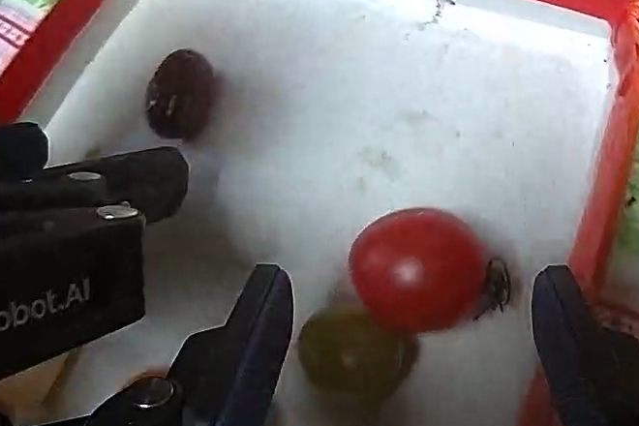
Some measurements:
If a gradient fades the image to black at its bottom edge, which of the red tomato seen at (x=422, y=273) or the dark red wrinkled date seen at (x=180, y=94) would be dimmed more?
the red tomato

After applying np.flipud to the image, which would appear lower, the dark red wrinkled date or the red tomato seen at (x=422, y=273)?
the dark red wrinkled date

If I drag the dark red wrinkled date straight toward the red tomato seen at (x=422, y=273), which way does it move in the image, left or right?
right

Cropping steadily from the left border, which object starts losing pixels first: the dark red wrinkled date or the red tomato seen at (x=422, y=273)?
the dark red wrinkled date

